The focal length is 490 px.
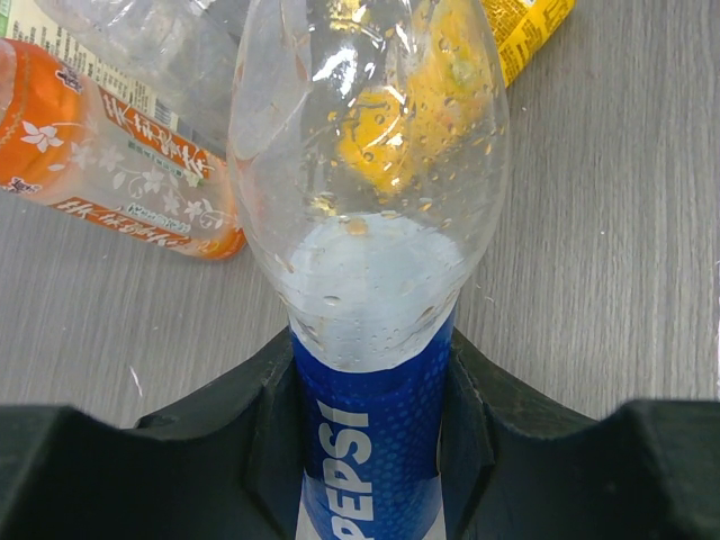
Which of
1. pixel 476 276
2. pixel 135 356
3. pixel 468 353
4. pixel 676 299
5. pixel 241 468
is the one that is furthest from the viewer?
pixel 135 356

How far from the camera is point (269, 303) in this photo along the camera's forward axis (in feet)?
1.119

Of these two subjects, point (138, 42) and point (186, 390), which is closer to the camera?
point (138, 42)

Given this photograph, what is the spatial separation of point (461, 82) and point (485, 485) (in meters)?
0.062

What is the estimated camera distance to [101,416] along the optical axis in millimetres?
377

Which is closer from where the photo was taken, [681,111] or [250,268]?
[681,111]

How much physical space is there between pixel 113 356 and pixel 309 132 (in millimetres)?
370

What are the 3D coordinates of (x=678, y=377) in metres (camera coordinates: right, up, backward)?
(0.162, -0.055, -0.239)

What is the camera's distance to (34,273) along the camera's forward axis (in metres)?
0.441

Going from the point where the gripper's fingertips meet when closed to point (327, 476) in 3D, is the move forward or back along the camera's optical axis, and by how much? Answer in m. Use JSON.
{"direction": "back", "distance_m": 0.034}

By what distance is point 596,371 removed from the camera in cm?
25.4

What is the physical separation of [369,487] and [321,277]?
5.9 centimetres

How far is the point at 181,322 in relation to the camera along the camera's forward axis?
36.7cm

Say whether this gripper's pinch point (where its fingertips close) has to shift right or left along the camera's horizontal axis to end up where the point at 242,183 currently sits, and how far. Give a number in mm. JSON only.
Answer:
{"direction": "left", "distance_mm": 24}

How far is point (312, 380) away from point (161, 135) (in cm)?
23.3

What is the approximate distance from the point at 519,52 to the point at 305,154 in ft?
0.772

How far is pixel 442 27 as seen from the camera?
0.077 m

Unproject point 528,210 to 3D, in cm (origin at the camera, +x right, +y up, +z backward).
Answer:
(10.0, 3.5, -28.6)

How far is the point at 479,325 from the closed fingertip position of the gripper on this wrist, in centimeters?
15.0

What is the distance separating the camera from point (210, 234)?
0.318m

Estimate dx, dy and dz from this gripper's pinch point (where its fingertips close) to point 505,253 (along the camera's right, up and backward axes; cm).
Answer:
(8.4, 2.8, -13.6)

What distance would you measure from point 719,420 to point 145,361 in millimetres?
392

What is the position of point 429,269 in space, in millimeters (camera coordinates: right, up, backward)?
(12, 0, -82)

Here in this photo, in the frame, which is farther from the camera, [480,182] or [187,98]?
[187,98]

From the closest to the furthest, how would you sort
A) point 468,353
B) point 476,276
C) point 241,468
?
point 241,468 → point 468,353 → point 476,276

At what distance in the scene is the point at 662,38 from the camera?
27.7 cm

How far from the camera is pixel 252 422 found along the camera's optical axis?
0.079m
